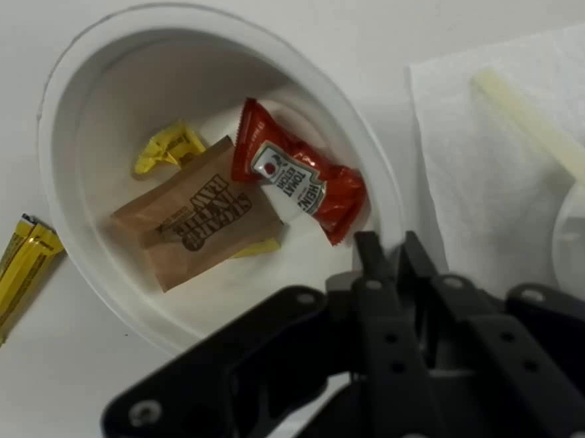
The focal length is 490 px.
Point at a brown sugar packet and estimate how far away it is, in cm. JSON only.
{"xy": [199, 216], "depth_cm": 22.6}
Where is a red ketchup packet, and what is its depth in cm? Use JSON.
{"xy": [297, 168], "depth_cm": 20.3}
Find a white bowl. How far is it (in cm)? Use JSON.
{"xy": [61, 154], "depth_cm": 20.7}
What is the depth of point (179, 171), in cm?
22.1
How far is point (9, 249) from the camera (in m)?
0.292
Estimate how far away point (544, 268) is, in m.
0.256
